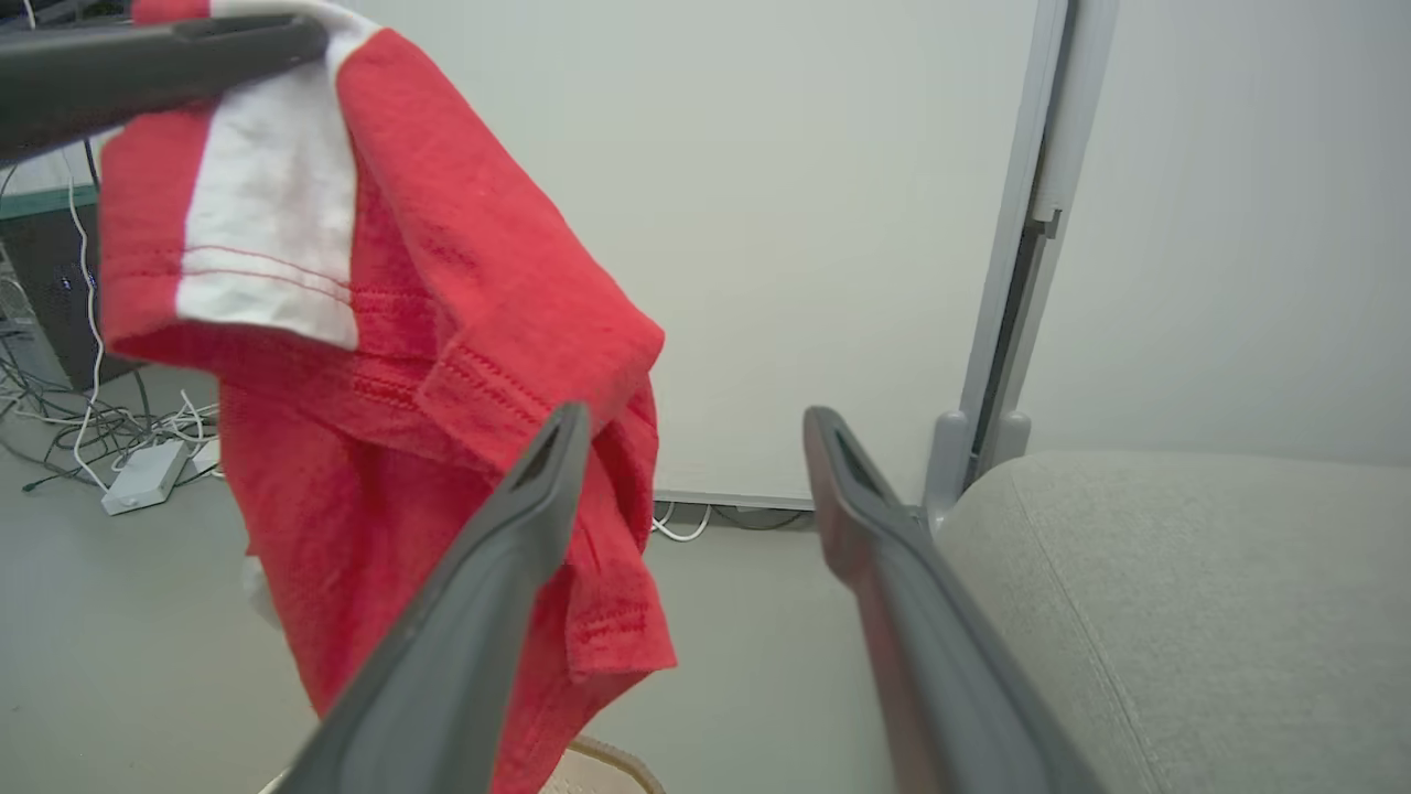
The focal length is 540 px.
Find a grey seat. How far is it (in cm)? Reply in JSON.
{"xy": [1187, 580], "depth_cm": 29.6}
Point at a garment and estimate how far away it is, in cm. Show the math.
Position in the image: (349, 266)
Edge pixels: (223, 461), (588, 254)
Apparent size = sqrt((588 - 223)**2 + (461 - 254)**2) = 420 px
Actual size ~ 11.7 cm
Depth = focal length * actual size / apparent size = 540 * 11.7 / 420 = 15.0 cm
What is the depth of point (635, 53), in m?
0.59
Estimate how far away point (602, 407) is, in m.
0.14
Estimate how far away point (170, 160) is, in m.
0.11
